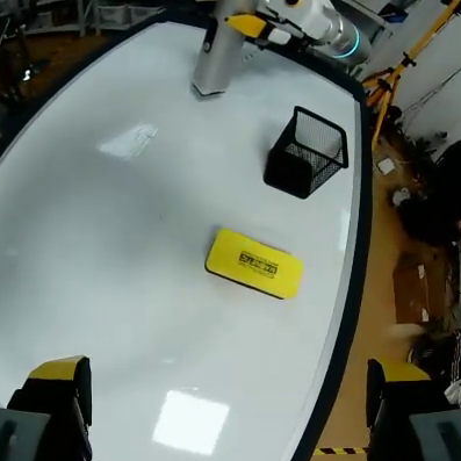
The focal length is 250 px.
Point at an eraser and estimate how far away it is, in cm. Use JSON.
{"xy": [254, 264], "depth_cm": 27.1}
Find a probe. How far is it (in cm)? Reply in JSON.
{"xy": [217, 48], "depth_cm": 23.3}
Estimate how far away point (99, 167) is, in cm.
28.2
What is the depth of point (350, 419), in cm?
105.4
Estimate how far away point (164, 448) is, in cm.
21.5
